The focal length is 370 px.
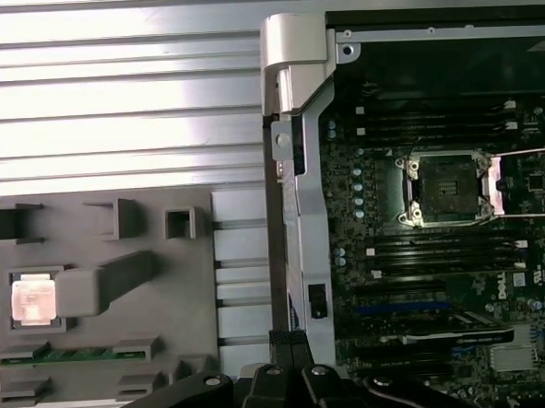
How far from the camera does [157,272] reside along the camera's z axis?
0.368 meters

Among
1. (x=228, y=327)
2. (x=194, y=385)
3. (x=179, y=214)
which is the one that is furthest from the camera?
(x=228, y=327)

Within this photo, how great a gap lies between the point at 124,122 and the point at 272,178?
0.542 feet

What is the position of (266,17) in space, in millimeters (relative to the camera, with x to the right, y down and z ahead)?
(-7, -198, 384)

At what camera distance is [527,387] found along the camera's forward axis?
14.35 inches

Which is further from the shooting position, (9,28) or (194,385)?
(9,28)

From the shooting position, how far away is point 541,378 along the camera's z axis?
14.36 inches

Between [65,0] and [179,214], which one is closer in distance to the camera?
[179,214]

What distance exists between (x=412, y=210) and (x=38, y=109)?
0.396 meters

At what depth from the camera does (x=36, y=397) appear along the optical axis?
1.117 feet

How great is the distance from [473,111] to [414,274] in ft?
0.567

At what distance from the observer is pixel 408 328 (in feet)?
0.980

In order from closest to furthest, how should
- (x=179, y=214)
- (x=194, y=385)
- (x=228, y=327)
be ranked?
(x=194, y=385) < (x=179, y=214) < (x=228, y=327)

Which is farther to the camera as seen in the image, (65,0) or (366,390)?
(65,0)

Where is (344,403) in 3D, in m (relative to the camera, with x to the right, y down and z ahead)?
(0.018, 0.050, 0.092)

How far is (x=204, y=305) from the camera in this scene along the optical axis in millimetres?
369

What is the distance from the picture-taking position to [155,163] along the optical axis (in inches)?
14.82

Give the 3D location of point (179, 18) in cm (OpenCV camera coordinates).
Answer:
(-9.8, -19.5, 38.1)

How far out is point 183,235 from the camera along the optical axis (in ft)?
1.179

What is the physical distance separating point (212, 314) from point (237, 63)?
26.1cm

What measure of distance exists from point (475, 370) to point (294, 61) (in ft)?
1.135

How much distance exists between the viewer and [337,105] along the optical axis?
36.1 cm

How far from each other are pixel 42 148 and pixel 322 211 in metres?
0.319
